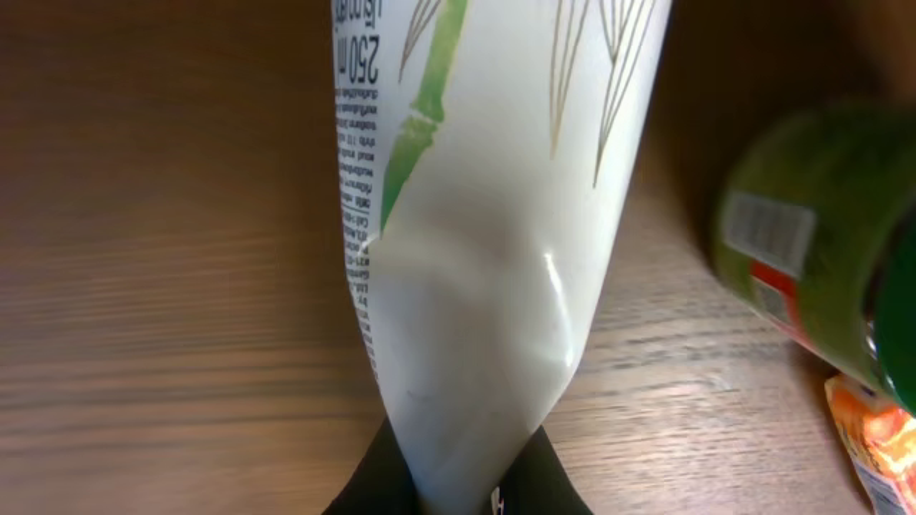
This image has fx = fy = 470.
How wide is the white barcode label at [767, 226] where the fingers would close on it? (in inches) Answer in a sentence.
The breadth of the white barcode label at [767, 226] is about 0.6 inches.
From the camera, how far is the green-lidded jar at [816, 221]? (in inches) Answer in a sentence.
The green-lidded jar at [816, 221] is at a depth of 4.3 inches.
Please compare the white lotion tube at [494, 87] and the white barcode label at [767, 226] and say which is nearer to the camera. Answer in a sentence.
Between the white lotion tube at [494, 87] and the white barcode label at [767, 226], the lens is nearest to the white lotion tube.
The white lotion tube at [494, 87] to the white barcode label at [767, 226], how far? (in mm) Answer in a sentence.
distance from the white lotion tube at [494, 87] to the white barcode label at [767, 226] is roughly 101 millimeters
